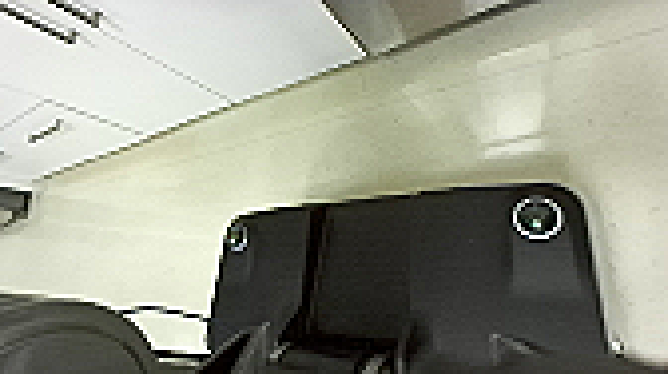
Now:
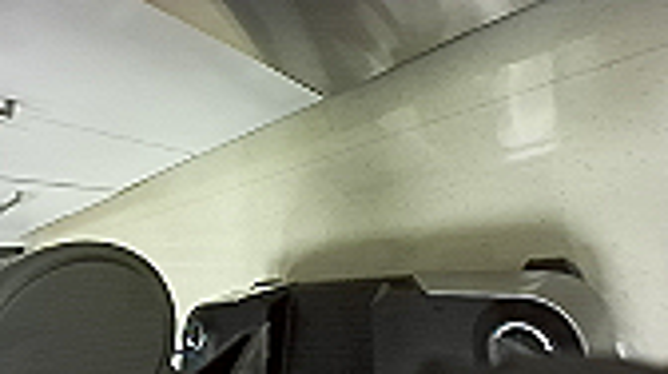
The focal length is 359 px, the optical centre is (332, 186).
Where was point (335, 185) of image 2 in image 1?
[364, 136]
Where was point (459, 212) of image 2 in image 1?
[474, 161]
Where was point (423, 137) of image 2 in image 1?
[449, 97]
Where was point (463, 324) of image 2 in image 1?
[486, 209]
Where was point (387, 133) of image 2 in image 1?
[416, 93]
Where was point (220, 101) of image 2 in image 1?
[276, 44]
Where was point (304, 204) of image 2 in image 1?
[331, 153]
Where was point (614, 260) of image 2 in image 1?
[604, 199]
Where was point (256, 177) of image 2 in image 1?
[287, 129]
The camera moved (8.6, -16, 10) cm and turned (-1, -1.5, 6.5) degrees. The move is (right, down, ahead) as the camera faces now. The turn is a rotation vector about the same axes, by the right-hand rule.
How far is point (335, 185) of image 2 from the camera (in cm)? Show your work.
Match in image 1: (364, 136)
Lens distortion: small
Corrected for the turn = (364, 136) rotated by (1, 1.5, -6.5) degrees = (367, 126)
Parallax in y = 126 - 185 = -59 px
Pixels from centre = 126 - 186 = -60 px
Depth = (focal length * move down - pixels from centre * move ahead) / parallax = (359 * (-16) - (-60) * 10) / (-59) = (-5744 - (-600)) / (-59) = -5144 / (-59) = 87.2 cm
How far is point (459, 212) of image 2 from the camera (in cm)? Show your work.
Match in image 1: (474, 161)
Lens distortion: small
Corrected for the turn = (474, 161) rotated by (1, 1.5, -6.5) degrees = (481, 138)
Parallax in y = 138 - 212 = -74 px
Pixels from centre = 138 - 186 = -48 px
Depth = (focal length * move down - pixels from centre * move ahead) / parallax = (359 * (-16) - (-48) * 10) / (-74) = (-5744 - (-480)) / (-74) = -5264 / (-74) = 71.1 cm
